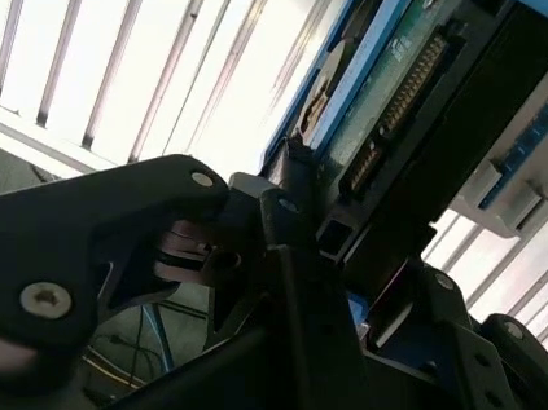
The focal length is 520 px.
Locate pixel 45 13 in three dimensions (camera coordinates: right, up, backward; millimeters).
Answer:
(-170, 143, -398)

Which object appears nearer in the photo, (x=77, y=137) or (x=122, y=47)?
(x=122, y=47)

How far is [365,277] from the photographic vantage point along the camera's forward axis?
0.127 m

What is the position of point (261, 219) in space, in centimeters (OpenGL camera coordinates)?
(-0.3, -0.3, -11.2)

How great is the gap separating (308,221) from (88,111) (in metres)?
0.358

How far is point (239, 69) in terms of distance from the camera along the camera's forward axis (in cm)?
39.6

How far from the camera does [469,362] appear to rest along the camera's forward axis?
0.089 metres

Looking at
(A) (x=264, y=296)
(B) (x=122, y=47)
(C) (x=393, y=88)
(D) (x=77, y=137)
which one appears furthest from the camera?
(D) (x=77, y=137)

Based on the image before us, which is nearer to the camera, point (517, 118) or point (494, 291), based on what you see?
point (517, 118)

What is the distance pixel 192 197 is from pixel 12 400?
0.050 metres

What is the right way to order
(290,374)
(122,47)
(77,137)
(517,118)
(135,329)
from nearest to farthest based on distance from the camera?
(290,374), (517,118), (122,47), (77,137), (135,329)

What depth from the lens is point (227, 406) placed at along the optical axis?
7.0 centimetres

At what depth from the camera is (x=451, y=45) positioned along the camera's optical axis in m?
0.106

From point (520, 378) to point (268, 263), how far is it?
61mm

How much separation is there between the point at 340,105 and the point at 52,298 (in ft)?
0.371

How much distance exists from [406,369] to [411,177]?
4.4 centimetres

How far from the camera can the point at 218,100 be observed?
40.8 cm

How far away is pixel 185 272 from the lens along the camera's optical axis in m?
0.110

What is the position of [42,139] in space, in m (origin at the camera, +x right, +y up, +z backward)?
(-0.193, 0.055, -0.442)

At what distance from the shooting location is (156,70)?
405mm

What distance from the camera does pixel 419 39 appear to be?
11.8 centimetres
